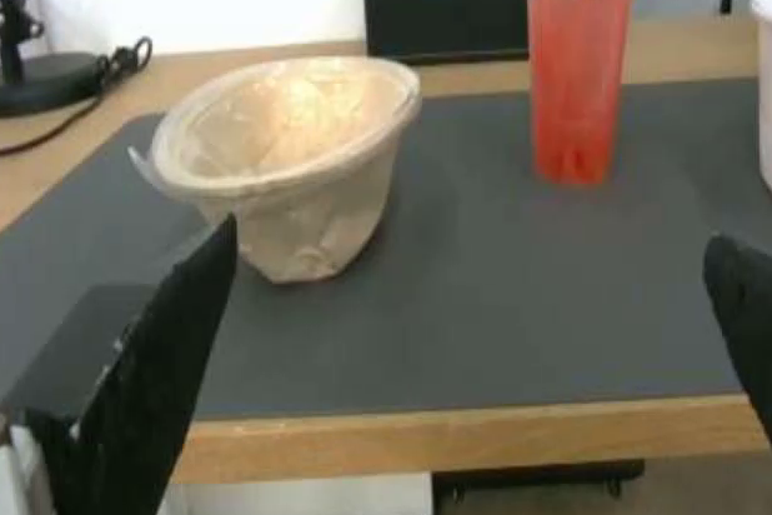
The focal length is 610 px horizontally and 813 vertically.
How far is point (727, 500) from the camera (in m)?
1.257
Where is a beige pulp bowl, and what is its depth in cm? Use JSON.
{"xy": [282, 145], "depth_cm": 41.6}
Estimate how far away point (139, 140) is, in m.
0.560
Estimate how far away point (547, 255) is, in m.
0.356
